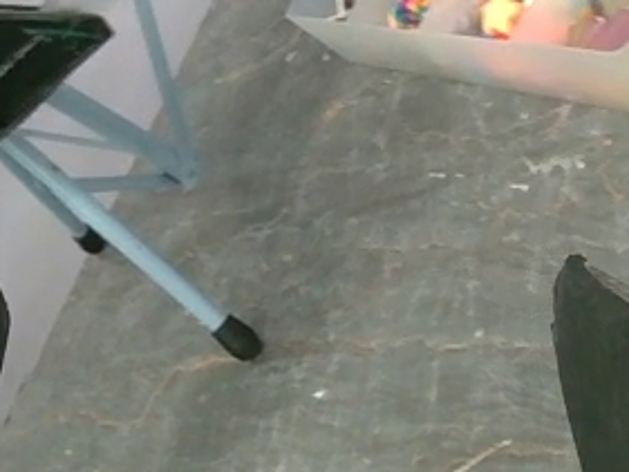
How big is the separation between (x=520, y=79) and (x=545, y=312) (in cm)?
11.8

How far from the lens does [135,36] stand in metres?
0.91

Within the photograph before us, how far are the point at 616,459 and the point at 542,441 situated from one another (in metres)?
0.28

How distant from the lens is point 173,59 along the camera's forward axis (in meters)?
0.89

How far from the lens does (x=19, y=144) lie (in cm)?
54.3

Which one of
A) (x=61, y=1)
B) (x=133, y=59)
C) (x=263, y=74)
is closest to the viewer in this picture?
(x=61, y=1)

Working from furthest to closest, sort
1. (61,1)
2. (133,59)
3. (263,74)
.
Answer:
(133,59) → (263,74) → (61,1)

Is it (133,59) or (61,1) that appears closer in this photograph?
(61,1)

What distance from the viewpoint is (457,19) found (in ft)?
1.64

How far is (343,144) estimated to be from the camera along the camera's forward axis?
0.60m

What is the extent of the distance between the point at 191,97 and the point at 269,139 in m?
0.16

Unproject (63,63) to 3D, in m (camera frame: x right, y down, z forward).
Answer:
(-0.124, -0.085, 0.469)

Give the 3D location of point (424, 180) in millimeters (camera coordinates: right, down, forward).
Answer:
(59, -31, 525)

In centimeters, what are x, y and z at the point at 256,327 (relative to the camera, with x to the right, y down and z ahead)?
(-3.5, 5.4, 58.3)

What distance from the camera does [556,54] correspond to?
0.41 metres

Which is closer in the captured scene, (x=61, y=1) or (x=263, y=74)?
(x=61, y=1)

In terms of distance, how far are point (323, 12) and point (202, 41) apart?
9.73 inches

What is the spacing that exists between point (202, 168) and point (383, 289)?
0.26m

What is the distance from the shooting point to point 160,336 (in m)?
0.66

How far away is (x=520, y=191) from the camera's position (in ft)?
1.53

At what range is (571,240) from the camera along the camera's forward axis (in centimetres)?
42.9

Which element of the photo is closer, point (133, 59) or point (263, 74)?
point (263, 74)

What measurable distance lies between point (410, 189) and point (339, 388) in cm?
11.4
